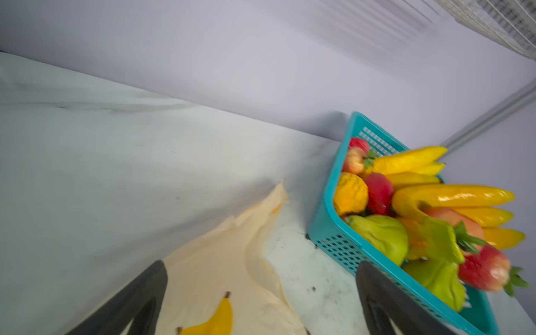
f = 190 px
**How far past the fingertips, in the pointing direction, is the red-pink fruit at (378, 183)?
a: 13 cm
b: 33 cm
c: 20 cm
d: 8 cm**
c

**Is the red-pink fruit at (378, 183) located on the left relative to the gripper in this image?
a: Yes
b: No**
b

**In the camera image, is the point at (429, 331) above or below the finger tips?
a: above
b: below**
b

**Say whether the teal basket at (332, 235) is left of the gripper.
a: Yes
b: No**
b

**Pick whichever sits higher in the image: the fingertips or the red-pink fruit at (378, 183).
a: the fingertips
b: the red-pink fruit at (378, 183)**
b

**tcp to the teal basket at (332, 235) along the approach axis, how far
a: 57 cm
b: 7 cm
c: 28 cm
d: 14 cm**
d

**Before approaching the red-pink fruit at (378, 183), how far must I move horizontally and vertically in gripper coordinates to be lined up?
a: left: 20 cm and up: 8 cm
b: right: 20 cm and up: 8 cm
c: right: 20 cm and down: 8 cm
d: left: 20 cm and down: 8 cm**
c

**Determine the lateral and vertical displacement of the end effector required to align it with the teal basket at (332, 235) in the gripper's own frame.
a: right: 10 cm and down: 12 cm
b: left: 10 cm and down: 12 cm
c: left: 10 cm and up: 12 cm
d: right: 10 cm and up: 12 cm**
a

